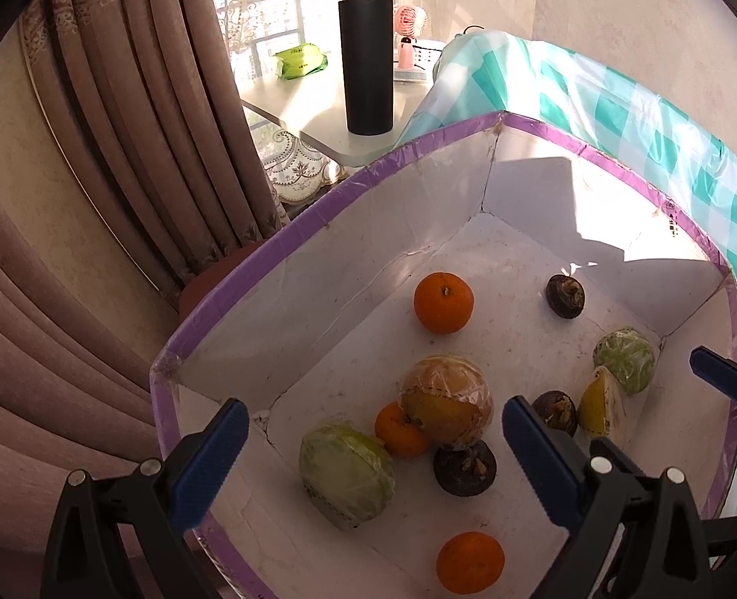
| spatial distance the wrapped orange-yellow fruit near x=447, y=401 to the green packet near x=299, y=61 | 83.1 centimeters |
| measured depth of pixel x=293, y=391 | 21.6 centimeters |
| the yellow wedge near x=600, y=403 depth | 14.8 centimeters |
